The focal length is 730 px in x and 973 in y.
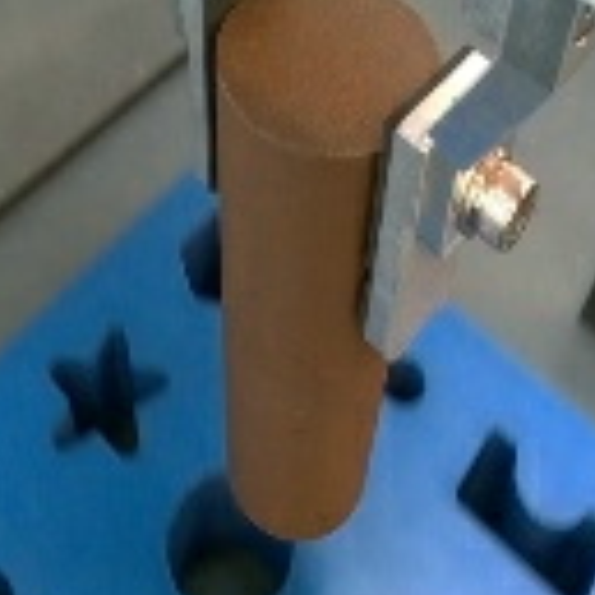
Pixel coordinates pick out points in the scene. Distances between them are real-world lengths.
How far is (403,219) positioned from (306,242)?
19mm

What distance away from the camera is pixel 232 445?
18.6 centimetres

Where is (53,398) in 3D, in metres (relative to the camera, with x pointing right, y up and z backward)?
(-0.091, -0.028, -0.264)

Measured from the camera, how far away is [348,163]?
0.121 metres

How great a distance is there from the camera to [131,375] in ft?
0.929

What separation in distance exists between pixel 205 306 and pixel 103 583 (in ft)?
0.309

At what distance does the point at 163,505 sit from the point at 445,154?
167 mm

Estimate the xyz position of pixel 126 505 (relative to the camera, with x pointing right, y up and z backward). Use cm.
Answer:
(-5.9, -5.4, -24.6)

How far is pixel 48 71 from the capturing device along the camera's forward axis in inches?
15.16

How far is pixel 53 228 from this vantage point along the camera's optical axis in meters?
0.370

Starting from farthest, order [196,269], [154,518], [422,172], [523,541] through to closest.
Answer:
[196,269], [523,541], [154,518], [422,172]

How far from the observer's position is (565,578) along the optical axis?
0.913 ft

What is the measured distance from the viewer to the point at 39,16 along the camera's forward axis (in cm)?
38.2

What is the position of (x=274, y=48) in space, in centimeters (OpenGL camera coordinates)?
(-0.4, 3.4, -13.4)

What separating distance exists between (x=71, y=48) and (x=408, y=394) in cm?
23.3

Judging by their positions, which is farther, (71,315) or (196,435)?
(71,315)

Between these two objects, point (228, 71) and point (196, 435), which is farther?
point (196, 435)

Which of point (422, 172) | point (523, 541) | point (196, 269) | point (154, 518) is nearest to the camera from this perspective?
point (422, 172)

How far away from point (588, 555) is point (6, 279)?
0.277 m

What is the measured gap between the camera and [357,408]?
0.166 metres

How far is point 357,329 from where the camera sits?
0.488ft

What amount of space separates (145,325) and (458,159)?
194 mm

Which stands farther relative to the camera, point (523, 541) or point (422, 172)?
point (523, 541)
